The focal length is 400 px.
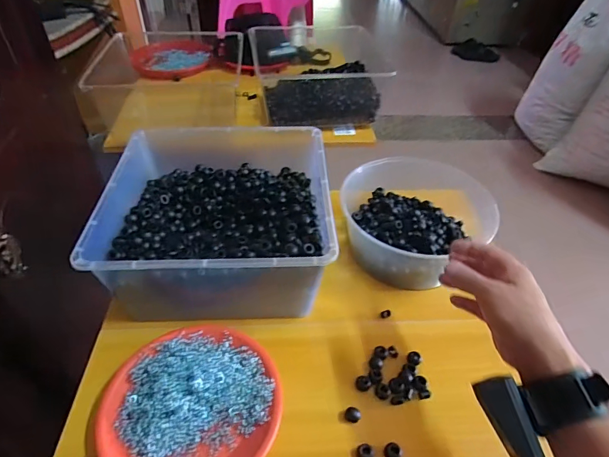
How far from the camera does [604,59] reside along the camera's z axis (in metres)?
1.348

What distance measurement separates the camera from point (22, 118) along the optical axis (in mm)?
574

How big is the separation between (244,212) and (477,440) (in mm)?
432

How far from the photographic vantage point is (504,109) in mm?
1873

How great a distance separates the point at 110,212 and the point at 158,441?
28.6 centimetres

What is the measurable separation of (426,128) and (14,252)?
63.29 inches

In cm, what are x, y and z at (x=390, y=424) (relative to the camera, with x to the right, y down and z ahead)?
(9.9, 22.4, 46.1)

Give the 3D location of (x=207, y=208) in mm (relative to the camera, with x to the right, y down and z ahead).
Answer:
(-154, -32, 639)

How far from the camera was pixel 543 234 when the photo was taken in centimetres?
164.3

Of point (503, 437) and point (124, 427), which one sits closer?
point (503, 437)

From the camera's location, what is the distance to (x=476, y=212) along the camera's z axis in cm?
63.2

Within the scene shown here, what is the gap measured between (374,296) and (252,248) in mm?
195

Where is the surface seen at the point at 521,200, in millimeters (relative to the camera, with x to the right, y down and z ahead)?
(882, -116, 1644)

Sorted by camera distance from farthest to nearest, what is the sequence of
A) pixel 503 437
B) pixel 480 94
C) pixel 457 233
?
pixel 480 94, pixel 457 233, pixel 503 437

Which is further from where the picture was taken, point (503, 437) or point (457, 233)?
point (457, 233)

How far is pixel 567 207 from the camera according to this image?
5.035ft

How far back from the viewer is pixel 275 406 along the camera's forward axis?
0.454m

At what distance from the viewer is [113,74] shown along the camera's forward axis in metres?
0.959

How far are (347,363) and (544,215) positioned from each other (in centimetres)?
143.6

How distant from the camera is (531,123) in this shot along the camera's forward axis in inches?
65.19

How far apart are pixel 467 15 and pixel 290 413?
2.510 meters

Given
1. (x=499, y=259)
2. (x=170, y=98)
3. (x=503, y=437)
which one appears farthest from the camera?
(x=170, y=98)

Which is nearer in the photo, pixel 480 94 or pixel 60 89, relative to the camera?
pixel 60 89
